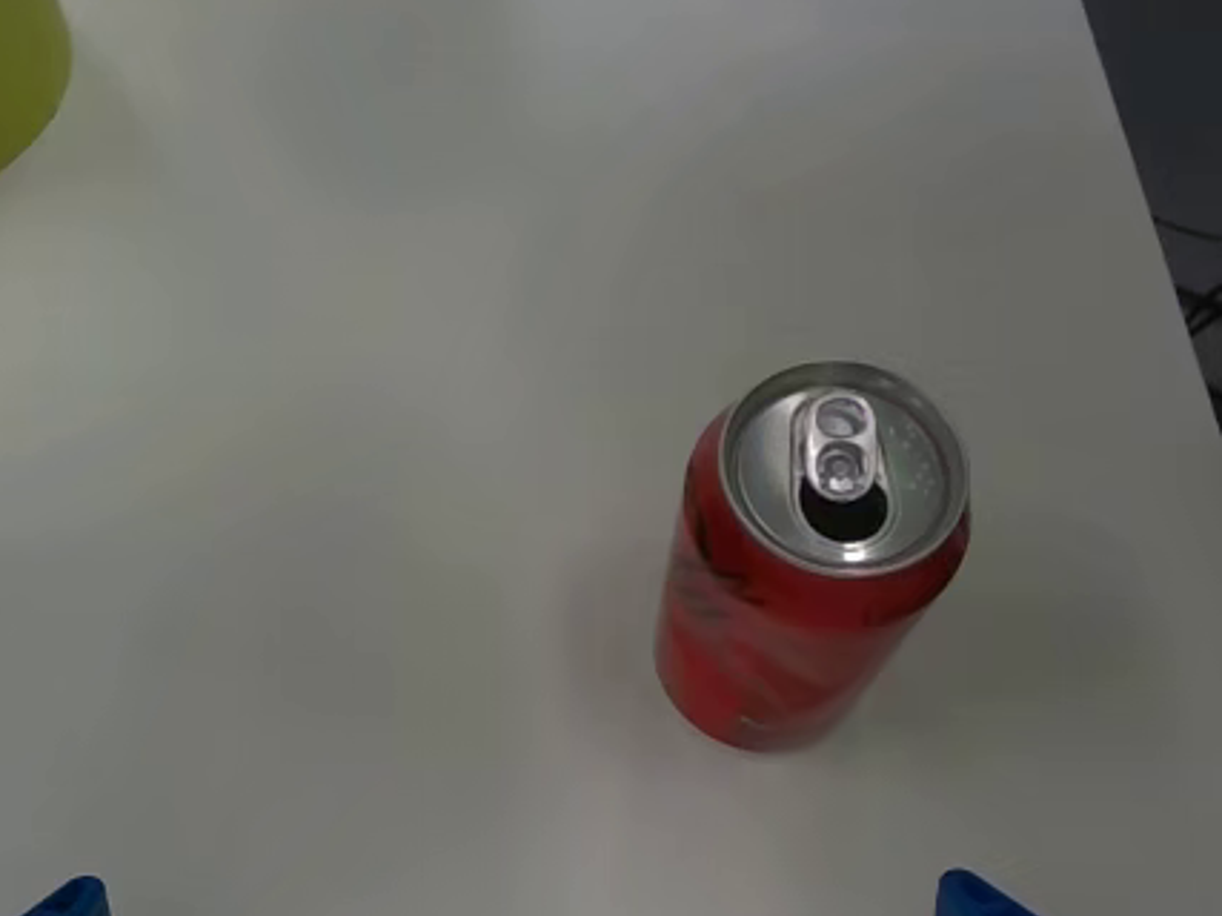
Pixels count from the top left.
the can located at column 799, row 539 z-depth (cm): 24.4
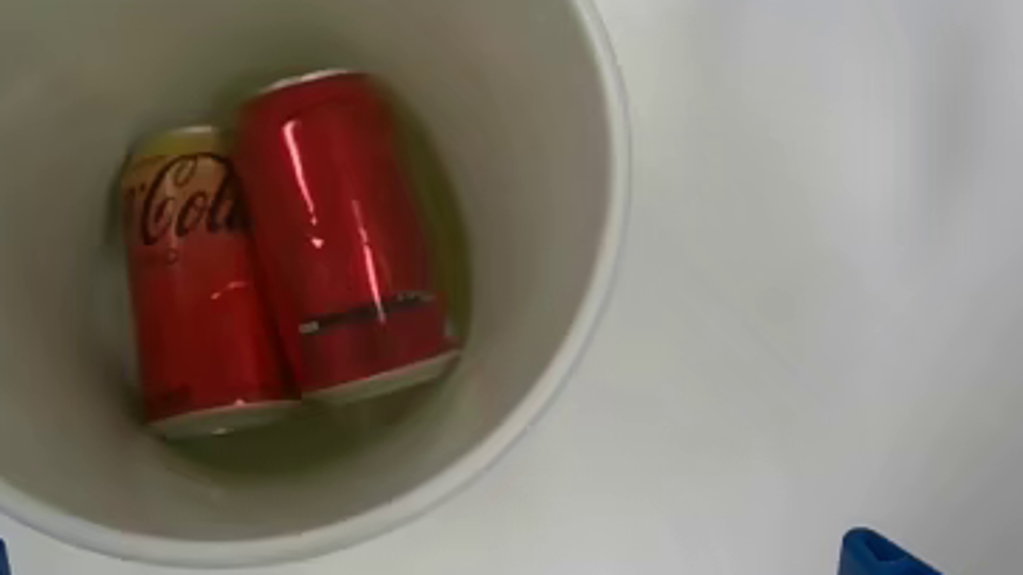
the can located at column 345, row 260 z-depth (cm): 40.0
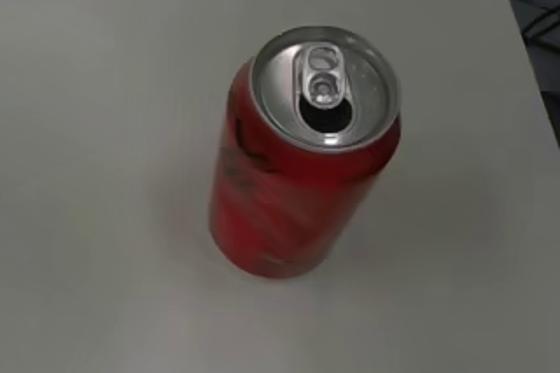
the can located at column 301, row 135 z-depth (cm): 24.2
